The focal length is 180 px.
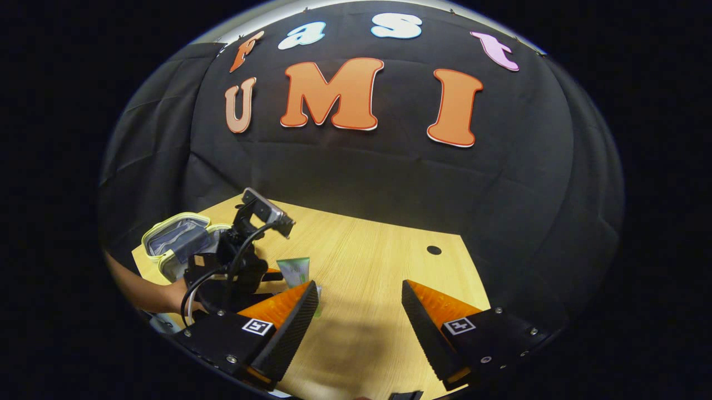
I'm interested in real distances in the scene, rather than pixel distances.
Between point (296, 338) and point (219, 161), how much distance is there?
888 millimetres

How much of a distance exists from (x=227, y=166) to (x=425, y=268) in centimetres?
92.2

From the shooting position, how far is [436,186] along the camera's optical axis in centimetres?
55.1

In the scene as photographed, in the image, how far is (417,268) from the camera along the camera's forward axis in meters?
0.478

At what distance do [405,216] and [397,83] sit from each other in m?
0.515

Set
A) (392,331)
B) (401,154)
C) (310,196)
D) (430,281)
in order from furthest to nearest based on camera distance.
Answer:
(310,196) → (401,154) → (430,281) → (392,331)

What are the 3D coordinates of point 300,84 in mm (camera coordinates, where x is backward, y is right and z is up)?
(-438, -183, 509)

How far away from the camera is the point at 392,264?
0.489m

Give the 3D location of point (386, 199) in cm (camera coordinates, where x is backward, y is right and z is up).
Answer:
(-63.0, 11.3, 7.2)

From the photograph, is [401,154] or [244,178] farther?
[244,178]

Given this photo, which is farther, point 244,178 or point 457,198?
point 244,178

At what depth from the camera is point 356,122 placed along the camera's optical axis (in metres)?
0.493

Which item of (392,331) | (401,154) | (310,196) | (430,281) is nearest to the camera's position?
(392,331)

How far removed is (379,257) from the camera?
1.686 ft

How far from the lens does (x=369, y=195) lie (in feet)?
2.096

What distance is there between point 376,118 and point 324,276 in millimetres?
523

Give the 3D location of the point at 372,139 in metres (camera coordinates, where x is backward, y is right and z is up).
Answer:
(-0.516, 0.057, 0.274)

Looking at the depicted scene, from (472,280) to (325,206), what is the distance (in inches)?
23.71

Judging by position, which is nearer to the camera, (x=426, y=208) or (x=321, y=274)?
(x=321, y=274)

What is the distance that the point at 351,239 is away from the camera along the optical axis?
58.7 cm

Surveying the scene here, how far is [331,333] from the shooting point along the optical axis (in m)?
0.278

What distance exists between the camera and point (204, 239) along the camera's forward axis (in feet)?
1.267

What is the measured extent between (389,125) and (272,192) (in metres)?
0.574
